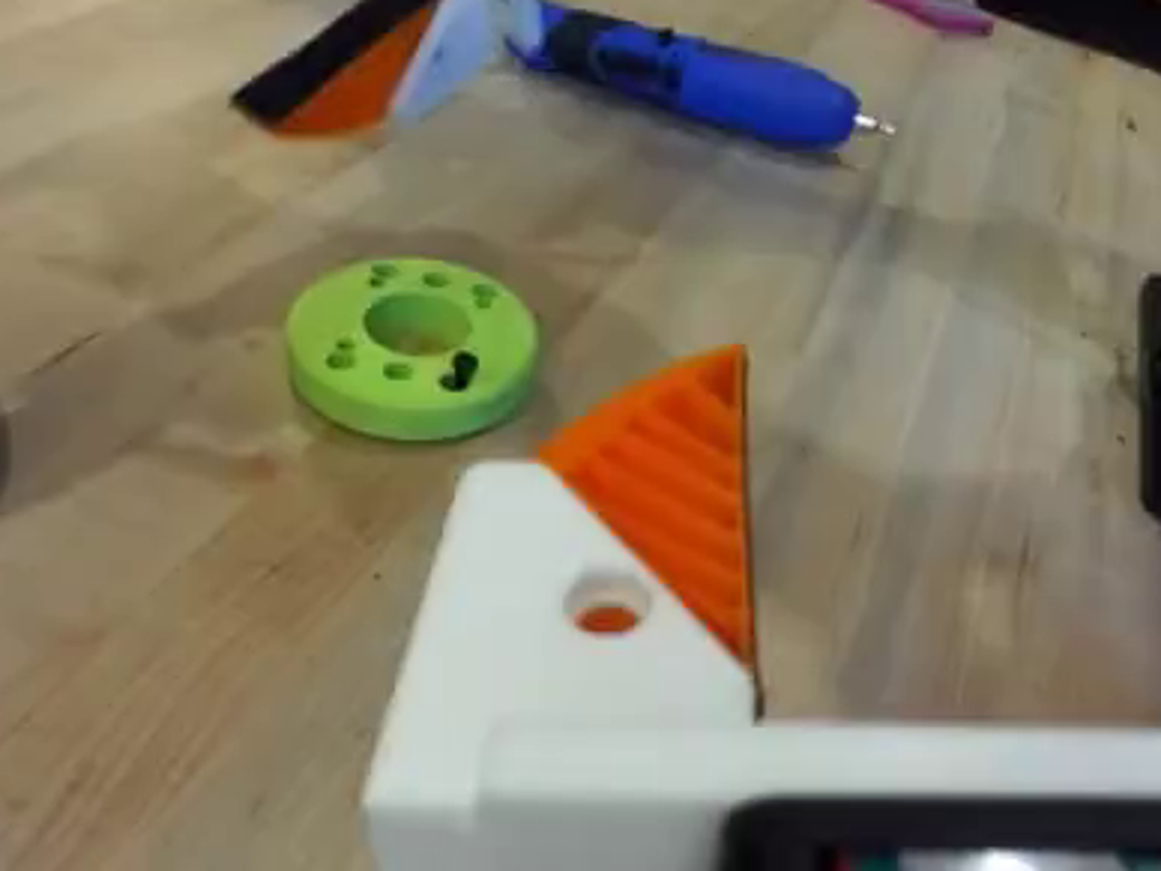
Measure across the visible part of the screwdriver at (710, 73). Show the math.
Real size ≈ 4.1 cm
Edges: (697, 117), (719, 46)
Size in the image = √((719 − 697)² + (117 − 46)²) = 74 px
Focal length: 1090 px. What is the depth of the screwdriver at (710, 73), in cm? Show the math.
Distance = focal length × real size ÷ size in the image = 1090 × 4.1 ÷ 74 = 60.4 cm
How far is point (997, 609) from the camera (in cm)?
38.3
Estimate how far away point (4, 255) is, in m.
0.40
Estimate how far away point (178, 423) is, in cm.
35.9
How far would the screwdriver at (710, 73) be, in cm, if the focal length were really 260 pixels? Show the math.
Distance = focal length × real size ÷ size in the image = 260 × 4.1 ÷ 74 = 14.4 cm
